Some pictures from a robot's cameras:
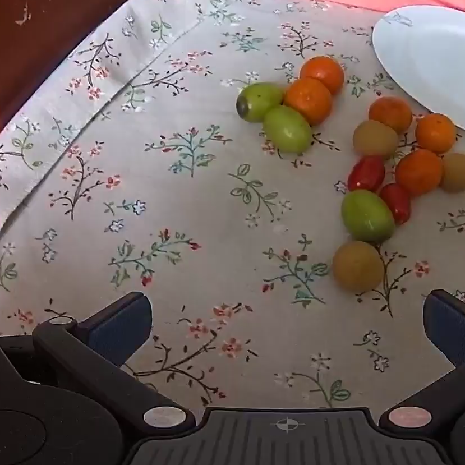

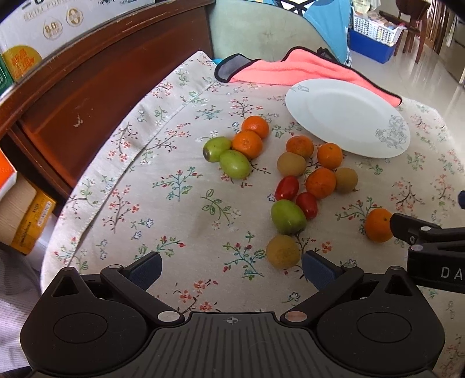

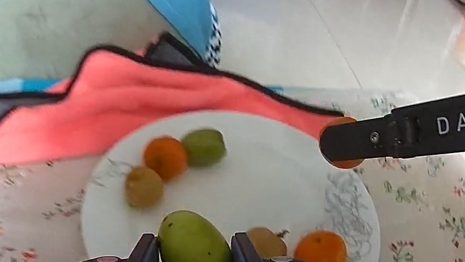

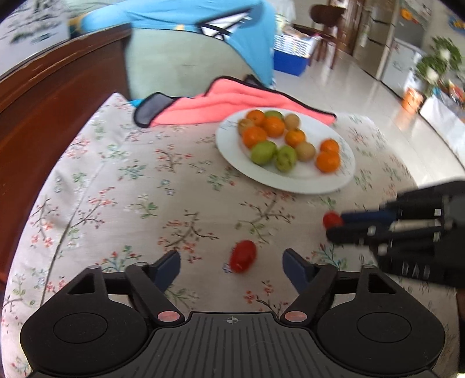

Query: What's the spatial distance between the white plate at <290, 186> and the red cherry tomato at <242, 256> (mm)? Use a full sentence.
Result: The segment joining the white plate at <290, 186> and the red cherry tomato at <242, 256> has a length of 103 mm.
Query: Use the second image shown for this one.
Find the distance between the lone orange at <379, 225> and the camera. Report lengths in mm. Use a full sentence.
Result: Relative to the camera, the lone orange at <379, 225> sits at a depth of 168 mm.
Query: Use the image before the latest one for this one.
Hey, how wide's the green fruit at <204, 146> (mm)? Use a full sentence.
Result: A grasp on the green fruit at <204, 146> requires a jaw opening of about 30 mm.
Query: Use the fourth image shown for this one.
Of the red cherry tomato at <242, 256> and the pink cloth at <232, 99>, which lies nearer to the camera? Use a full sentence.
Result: Of the red cherry tomato at <242, 256> and the pink cloth at <232, 99>, the shallower in depth is the red cherry tomato.
